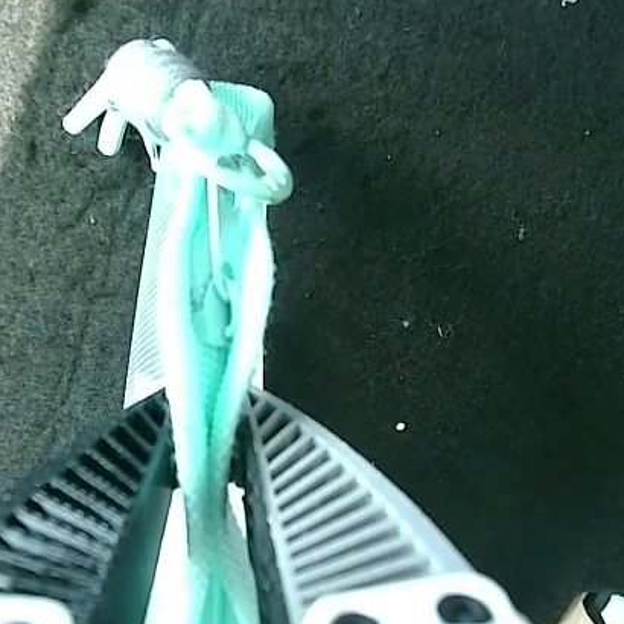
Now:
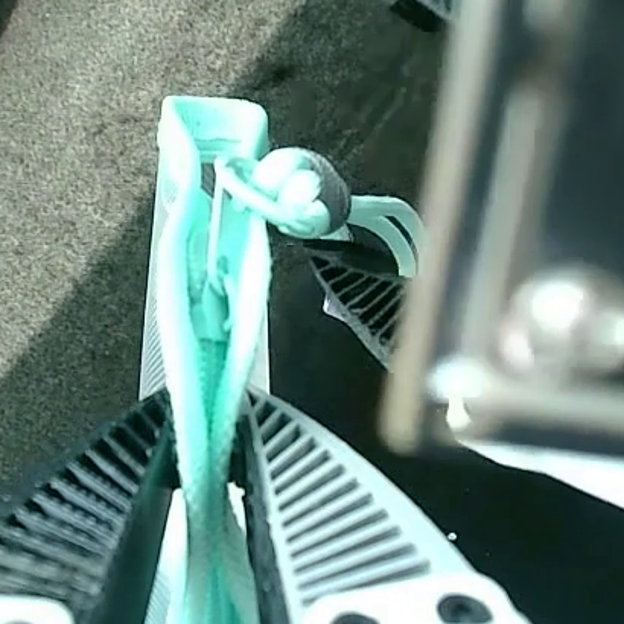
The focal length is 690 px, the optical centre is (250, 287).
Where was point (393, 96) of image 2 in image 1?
out of view
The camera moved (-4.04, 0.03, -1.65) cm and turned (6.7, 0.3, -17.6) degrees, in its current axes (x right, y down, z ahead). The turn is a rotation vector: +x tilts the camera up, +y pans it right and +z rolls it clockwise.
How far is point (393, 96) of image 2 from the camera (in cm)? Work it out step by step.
Match in image 1: out of view, so can't triangulate
Estimated depth ≈ 24.4 cm
